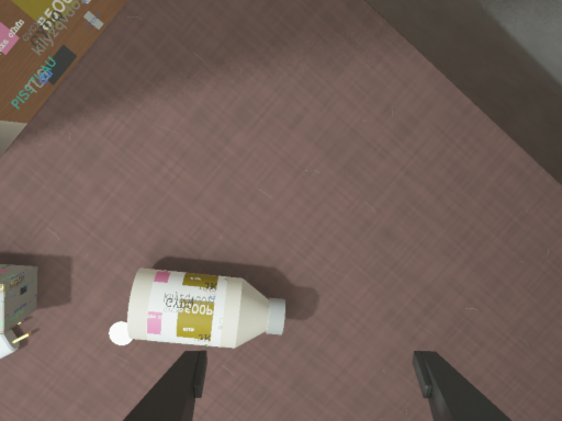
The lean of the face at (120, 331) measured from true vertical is 90°.
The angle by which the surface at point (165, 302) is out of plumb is 66°.
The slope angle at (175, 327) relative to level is 16°.
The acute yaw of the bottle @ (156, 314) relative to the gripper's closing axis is 7°.
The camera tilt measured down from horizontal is 82°.
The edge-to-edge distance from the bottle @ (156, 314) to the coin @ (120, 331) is 1.4 centimeters.
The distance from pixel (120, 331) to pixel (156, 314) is 7.8 centimeters.
